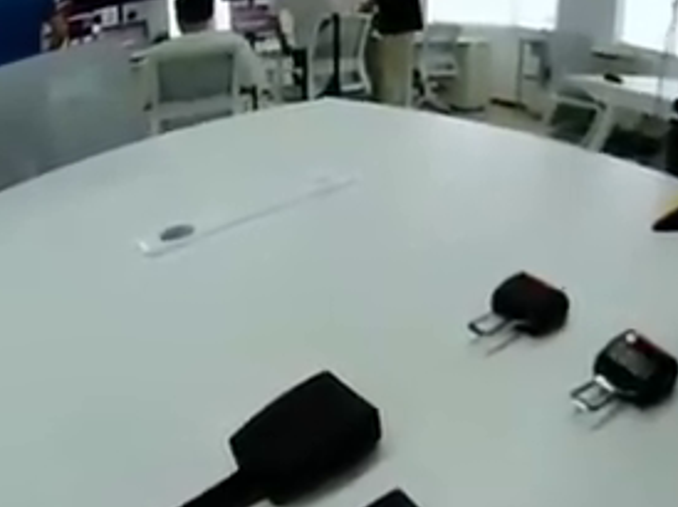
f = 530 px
Pixel column 288, row 421 has a depth from the camera of 261mm.
Pixel column 387, row 112 and pixel column 481, row 157 differ in depth, and the closer of them is pixel column 481, row 157.
Taking depth into account, pixel column 486, row 493 and pixel column 206, row 154 are 721mm apart.
